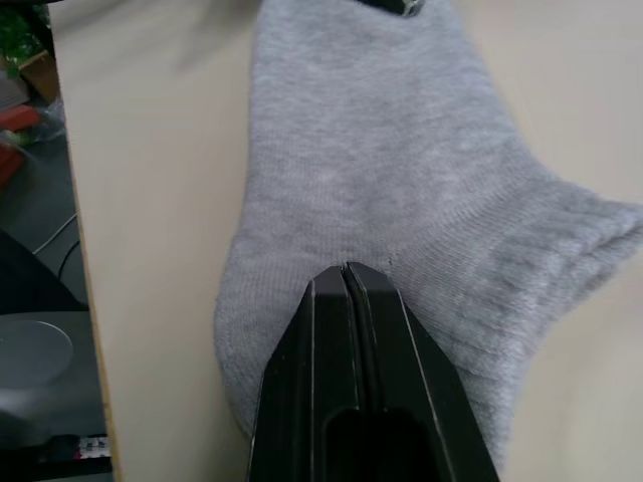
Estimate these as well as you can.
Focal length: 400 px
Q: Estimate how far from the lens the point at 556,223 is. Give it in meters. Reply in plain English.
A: Relative to the camera, the point at 556,223 sits at a depth of 0.079 meters.
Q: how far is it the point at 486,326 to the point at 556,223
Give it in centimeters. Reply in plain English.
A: A straight line from the point at 486,326 to the point at 556,223 would be 2.7 centimeters long.
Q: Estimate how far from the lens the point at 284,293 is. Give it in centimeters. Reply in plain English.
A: The point at 284,293 appears at a camera distance of 9.4 centimeters.
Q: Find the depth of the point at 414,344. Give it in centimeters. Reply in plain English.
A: The depth of the point at 414,344 is 6.4 centimeters.
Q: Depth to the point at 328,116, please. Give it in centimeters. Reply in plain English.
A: Along the camera's viewing axis, the point at 328,116 is 12.6 centimeters out.
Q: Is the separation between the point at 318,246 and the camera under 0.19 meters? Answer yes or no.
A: yes
